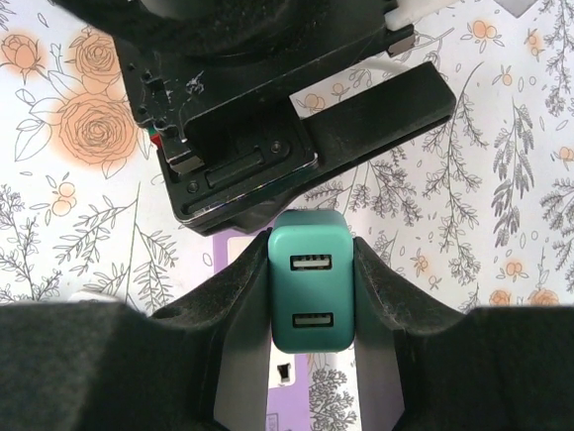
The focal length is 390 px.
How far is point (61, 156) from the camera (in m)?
0.217
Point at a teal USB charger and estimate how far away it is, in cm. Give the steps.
Position in the image: (311, 245)
Edges: (310, 211), (312, 352)
Apparent size = √((312 - 310)² + (352 - 211)²) = 141 px
Real size ≈ 4.4 cm
Depth = focal length · real size / apparent size = 390 · 4.4 / 141 = 12.2 cm
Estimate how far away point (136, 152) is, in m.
0.227
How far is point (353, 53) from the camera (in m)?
0.120
